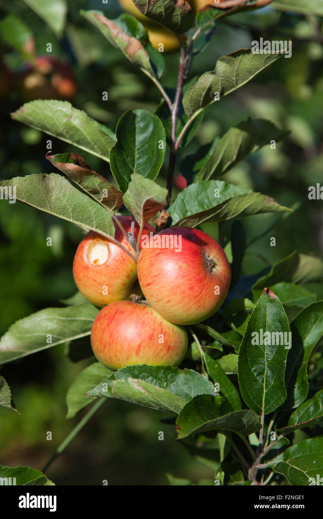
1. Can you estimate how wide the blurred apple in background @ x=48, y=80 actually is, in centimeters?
7.2 centimeters
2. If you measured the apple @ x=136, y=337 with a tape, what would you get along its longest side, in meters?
I'd guess 0.067 meters.
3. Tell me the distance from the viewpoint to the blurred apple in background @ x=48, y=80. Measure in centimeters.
The depth is 80.8 centimeters.
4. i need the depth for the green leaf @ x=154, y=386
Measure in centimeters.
I'd say 39.1 centimeters.
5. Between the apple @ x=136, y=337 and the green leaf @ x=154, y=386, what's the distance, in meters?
Around 0.042 meters.
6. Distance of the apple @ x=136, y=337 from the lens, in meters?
The camera is 0.422 meters from the apple @ x=136, y=337.
